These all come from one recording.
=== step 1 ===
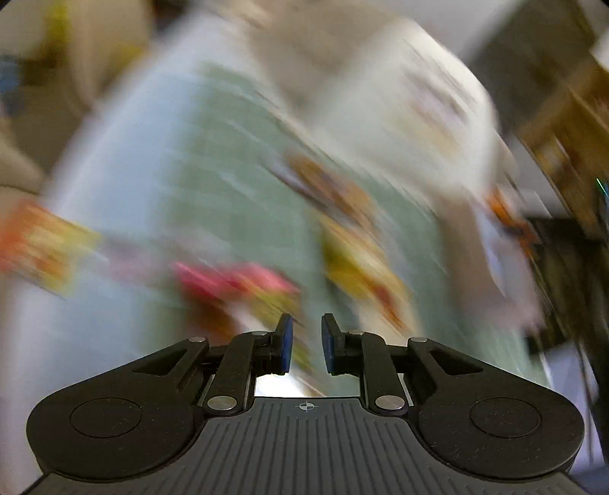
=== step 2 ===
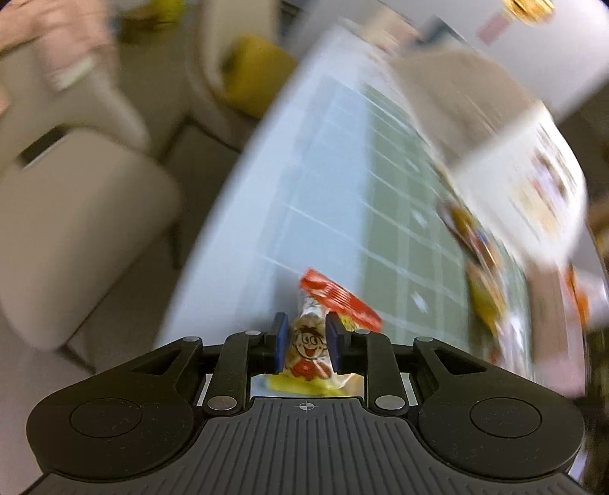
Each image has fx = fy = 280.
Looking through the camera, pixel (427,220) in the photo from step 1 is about 42.3 cm away.
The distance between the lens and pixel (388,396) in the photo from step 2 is 6.1 cm.
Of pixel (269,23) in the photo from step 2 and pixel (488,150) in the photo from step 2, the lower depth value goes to pixel (488,150) in the photo from step 2.
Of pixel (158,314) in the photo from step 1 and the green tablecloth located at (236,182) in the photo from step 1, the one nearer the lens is pixel (158,314) in the photo from step 1.
